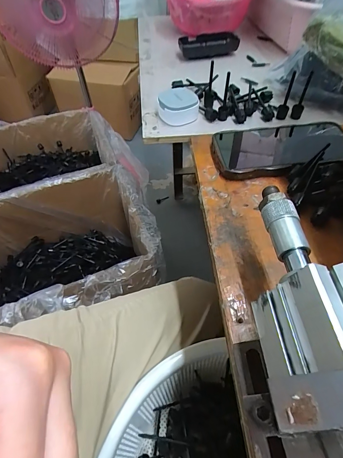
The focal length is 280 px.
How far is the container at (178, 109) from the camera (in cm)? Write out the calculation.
Edges: (157, 107), (199, 107)
Physical size ≈ 5.9 cm
Apparent size = 199 - 157 = 42 px
Distance = focal length · physical size / apparent size = 280 · 5.9 / 42 = 39.3 cm
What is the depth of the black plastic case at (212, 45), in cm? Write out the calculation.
Edges: (179, 48), (239, 42)
Physical size ≈ 11.1 cm
Apparent size = √((239 - 179)² + (48 - 42)²) = 60 px
Distance = focal length · physical size / apparent size = 280 · 11.1 / 60 = 51.8 cm
